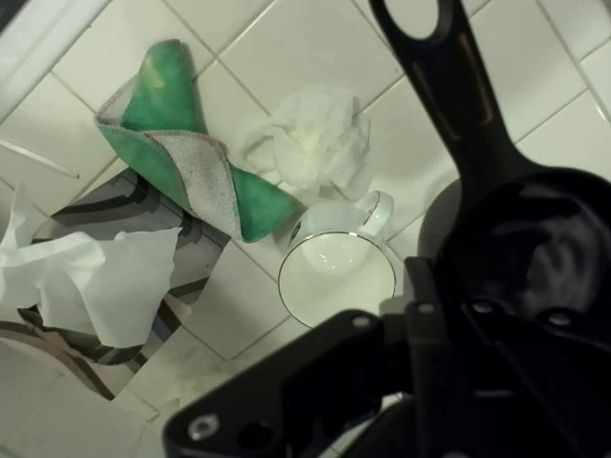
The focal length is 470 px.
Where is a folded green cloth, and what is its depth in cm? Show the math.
Location: (165, 105)
Endpoints: (134, 76), (255, 242)
Apparent span = √((255 - 134)² + (242 - 76)²) = 205 px
Real span ≈ 17.4 cm
Depth = focal length × real span / apparent span = 470 × 17.4 / 205 = 39.9 cm
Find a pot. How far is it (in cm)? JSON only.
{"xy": [547, 248], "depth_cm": 18.6}
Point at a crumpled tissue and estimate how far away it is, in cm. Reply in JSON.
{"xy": [312, 140], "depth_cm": 40.2}
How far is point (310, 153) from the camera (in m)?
0.40
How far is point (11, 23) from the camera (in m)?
0.38
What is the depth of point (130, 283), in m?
0.28
